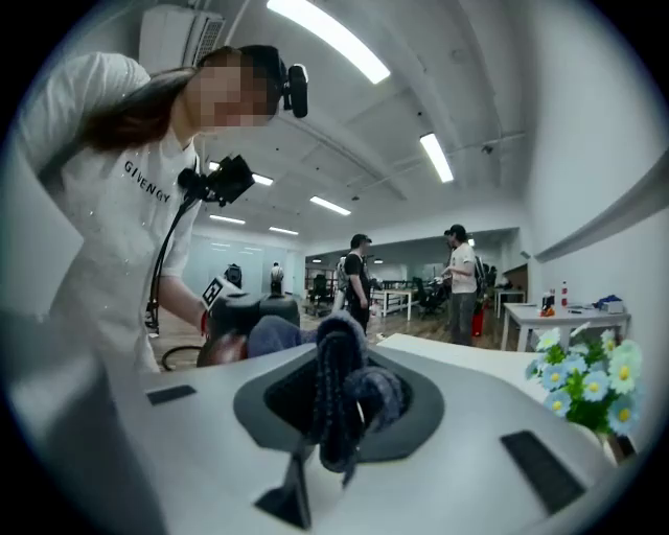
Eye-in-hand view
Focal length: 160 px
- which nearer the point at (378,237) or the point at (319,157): point at (319,157)
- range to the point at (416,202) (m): 4.02
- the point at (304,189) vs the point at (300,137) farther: point at (304,189)
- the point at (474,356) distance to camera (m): 0.38
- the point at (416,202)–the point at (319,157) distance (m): 2.86
